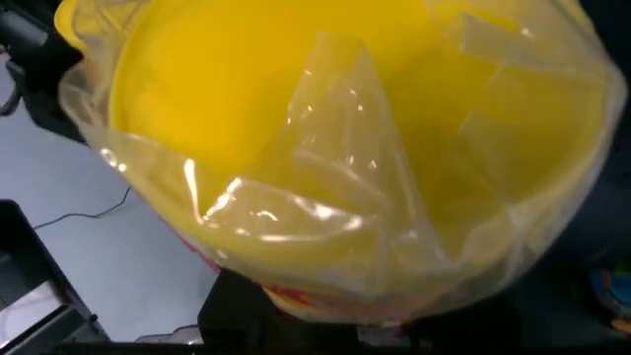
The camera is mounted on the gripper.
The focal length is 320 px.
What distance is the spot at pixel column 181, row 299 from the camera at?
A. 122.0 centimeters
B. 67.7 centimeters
A.
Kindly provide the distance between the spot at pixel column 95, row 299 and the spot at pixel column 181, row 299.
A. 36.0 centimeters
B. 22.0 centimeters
A.
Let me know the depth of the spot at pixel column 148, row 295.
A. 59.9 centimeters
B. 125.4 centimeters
B.
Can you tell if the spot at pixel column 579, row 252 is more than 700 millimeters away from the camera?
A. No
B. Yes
A.
